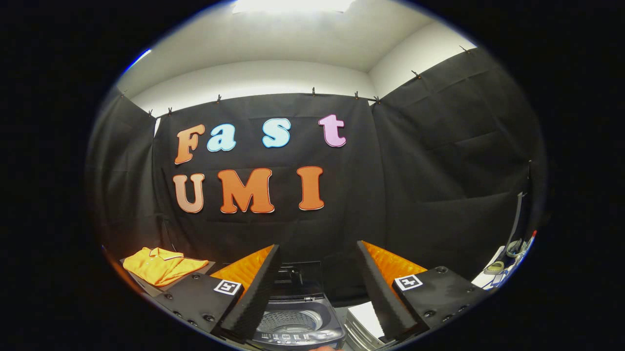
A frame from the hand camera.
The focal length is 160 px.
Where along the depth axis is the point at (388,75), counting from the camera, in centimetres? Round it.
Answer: 144
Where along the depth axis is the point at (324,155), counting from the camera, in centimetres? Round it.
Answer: 109
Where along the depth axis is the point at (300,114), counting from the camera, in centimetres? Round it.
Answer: 114
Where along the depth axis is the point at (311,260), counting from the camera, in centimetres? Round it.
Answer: 99
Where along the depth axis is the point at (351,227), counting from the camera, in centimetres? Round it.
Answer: 105
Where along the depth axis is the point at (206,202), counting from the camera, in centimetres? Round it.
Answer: 94
